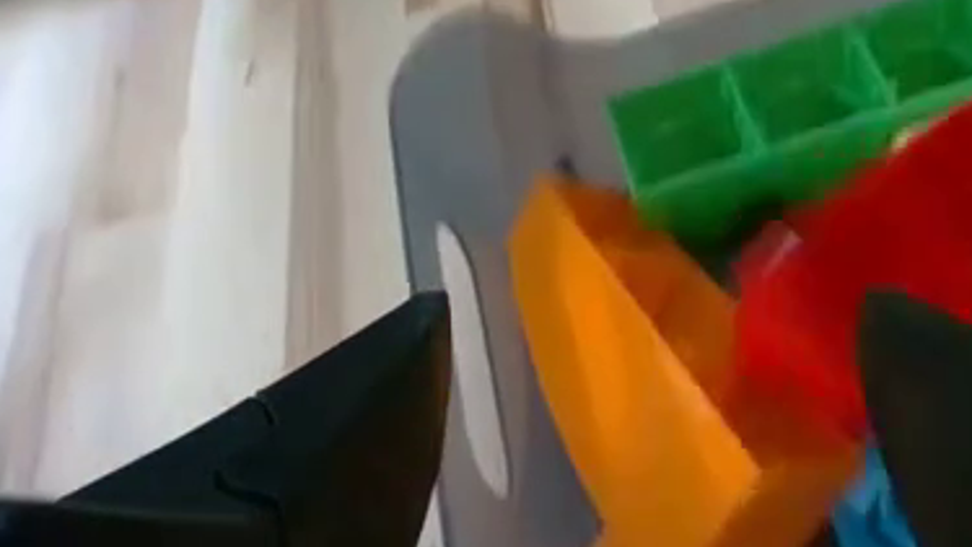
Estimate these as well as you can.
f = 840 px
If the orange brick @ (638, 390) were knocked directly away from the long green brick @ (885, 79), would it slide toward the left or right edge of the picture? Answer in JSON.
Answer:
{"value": "left"}
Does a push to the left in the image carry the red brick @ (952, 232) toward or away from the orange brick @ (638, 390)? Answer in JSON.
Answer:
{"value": "toward"}
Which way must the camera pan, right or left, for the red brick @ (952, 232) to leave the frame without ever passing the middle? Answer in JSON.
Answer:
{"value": "left"}
